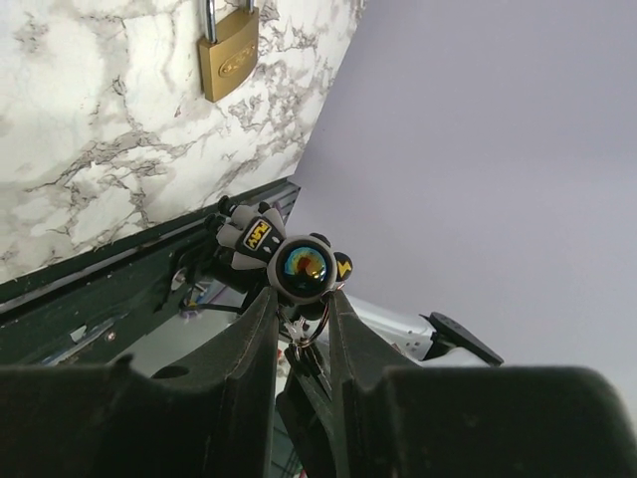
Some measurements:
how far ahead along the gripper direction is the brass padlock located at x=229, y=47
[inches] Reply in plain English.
Roughly 8.7 inches ahead of the tips.
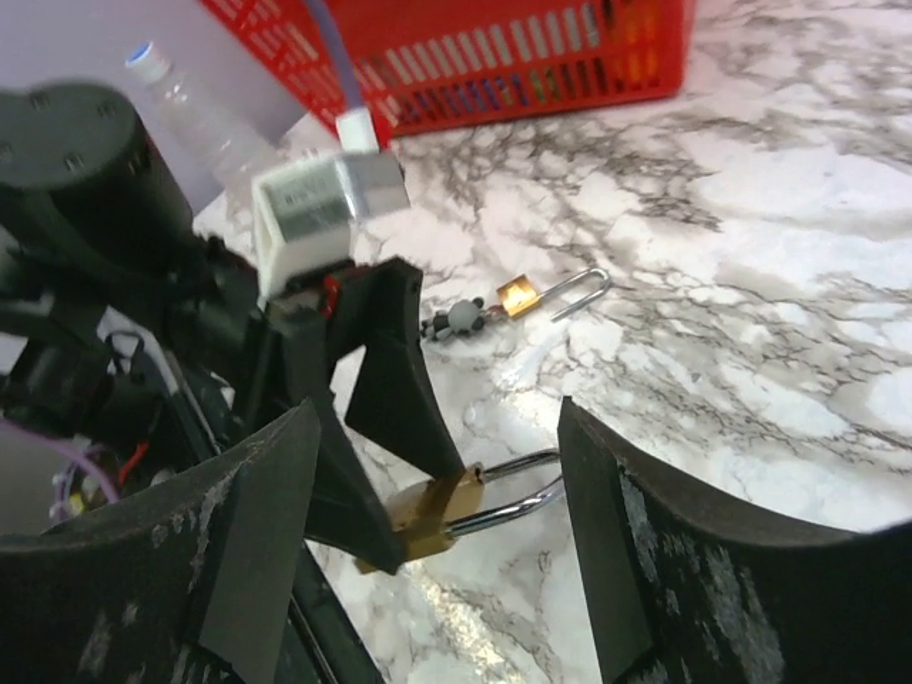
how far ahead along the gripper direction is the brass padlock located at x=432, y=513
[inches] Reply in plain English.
Roughly 1.0 inches ahead of the tips.
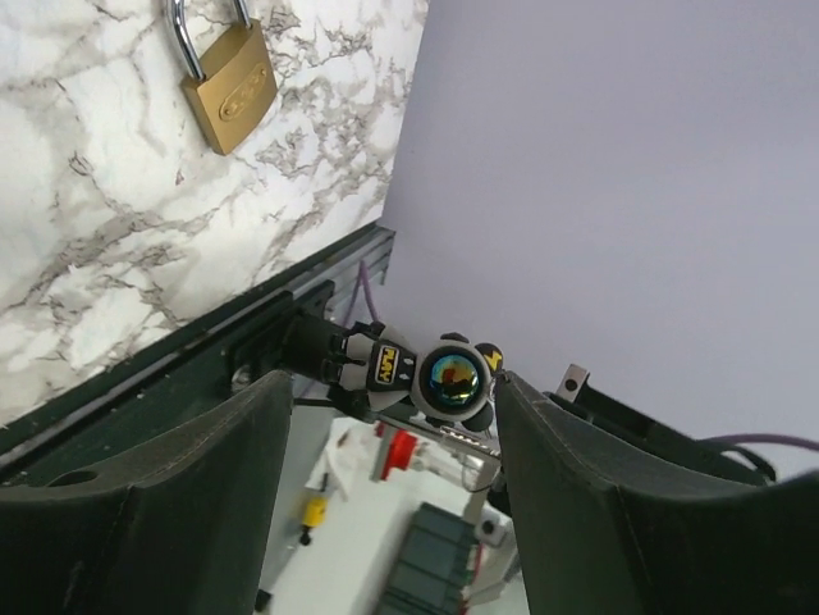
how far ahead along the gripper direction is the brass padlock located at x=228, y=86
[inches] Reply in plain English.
Roughly 8.0 inches ahead of the tips.
